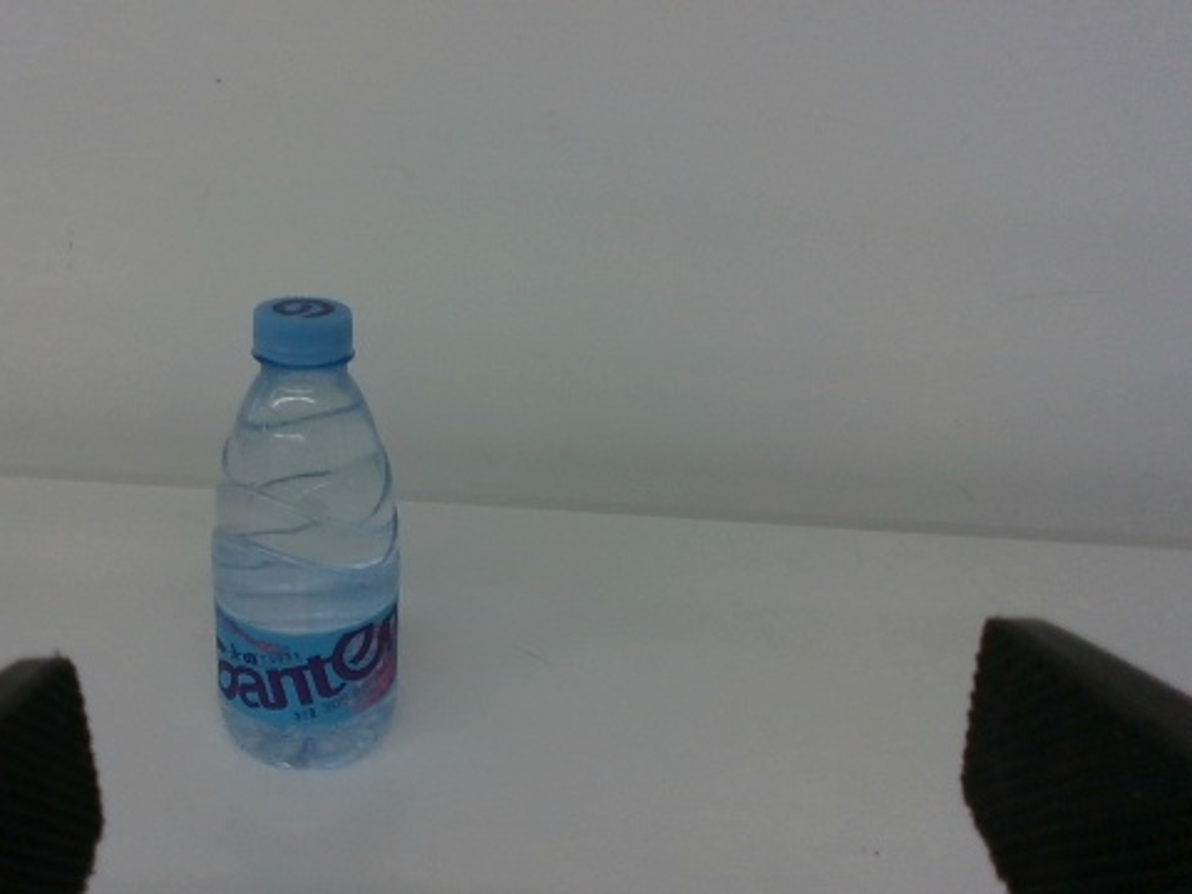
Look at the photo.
| the bottle distance from lens | 363 mm |
| the bottle end-to-end length | 165 mm |
| the bottle width | 60 mm |
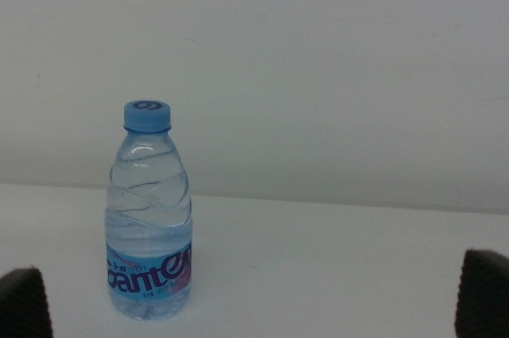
| the bottle distance from lens | 362 mm |
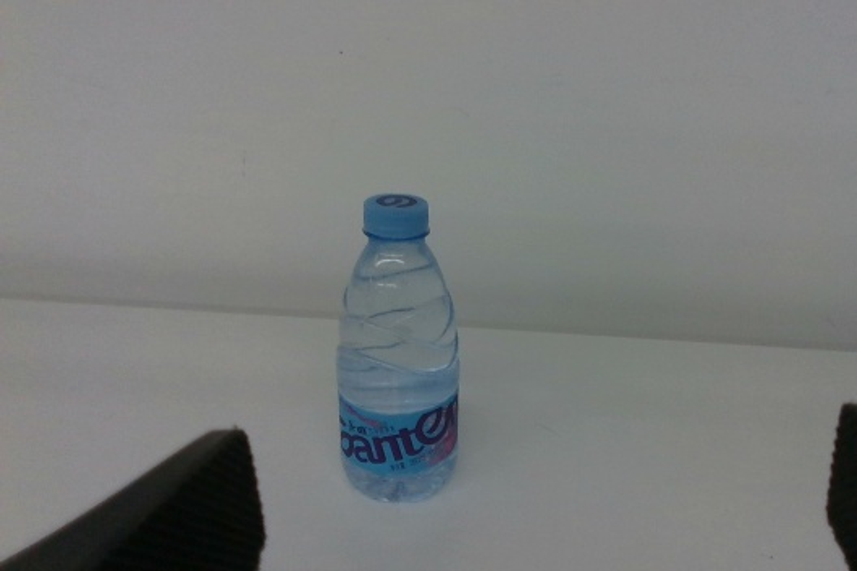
| the bottle distance from lens | 362 mm |
